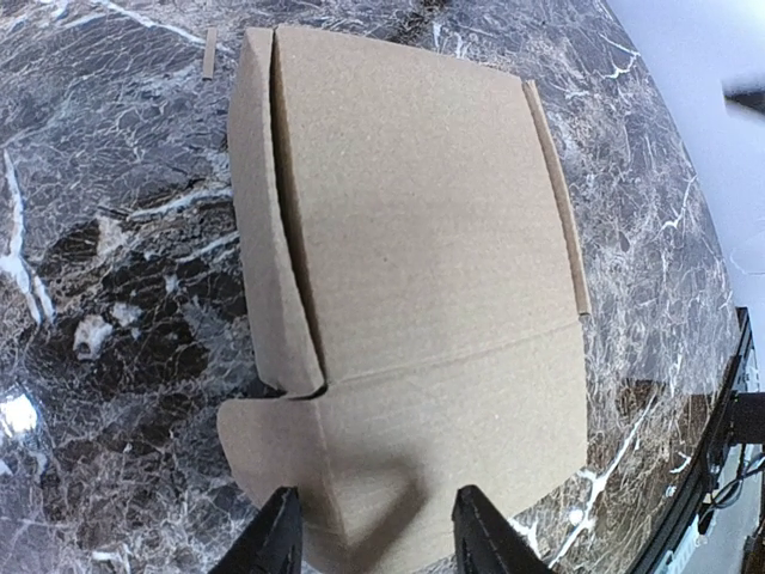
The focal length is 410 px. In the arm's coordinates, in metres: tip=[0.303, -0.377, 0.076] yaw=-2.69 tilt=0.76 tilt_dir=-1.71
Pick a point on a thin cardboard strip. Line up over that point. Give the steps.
Thin cardboard strip: at (530, 86)
Going straight down, the gripper lands at: (380, 505)
Error right in the image ≈ 0.069 m
Error up in the image ≈ 0.143 m
Image right, in the arm's axes = (cos(yaw), sin(yaw)) = (cos(-2.69), sin(-2.69)) = (-0.900, -0.436)
Image up, in the arm's axes = (-sin(yaw), cos(yaw)) = (0.436, -0.900)
Move = error right * image right + error up * image up = 0.069 * (-0.900, -0.436) + 0.143 * (0.436, -0.900) = (0.000, -0.159) m
Goal = tip + move = (0.303, -0.377) + (0.000, -0.159) = (0.303, -0.536) m
Distance to move = sqrt(0.000^2 + (-0.159)^2) = 0.159 m
Lined up before the move (within 0.02 m)? 0.159 >= 0.02, so no
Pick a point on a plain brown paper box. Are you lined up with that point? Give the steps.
Plain brown paper box: at (415, 286)
Going straight down, the gripper lands at: (380, 505)
Error right in the image ≈ 0.009 m
Error up in the image ≈ 0.056 m
Image right, in the arm's axes = (cos(yaw), sin(yaw)) = (cos(-2.69), sin(-2.69)) = (-0.900, -0.436)
Image up, in the arm's axes = (-sin(yaw), cos(yaw)) = (0.436, -0.900)
Move = error right * image right + error up * image up = 0.009 * (-0.900, -0.436) + 0.056 * (0.436, -0.900) = (0.016, -0.054) m
Goal = tip + move = (0.303, -0.377) + (0.016, -0.054) = (0.319, -0.431) m
Distance to move = sqrt(0.016^2 + (-0.054)^2) = 0.056 m
Lined up (within 0.02 m)? 0.056 >= 0.02, so no
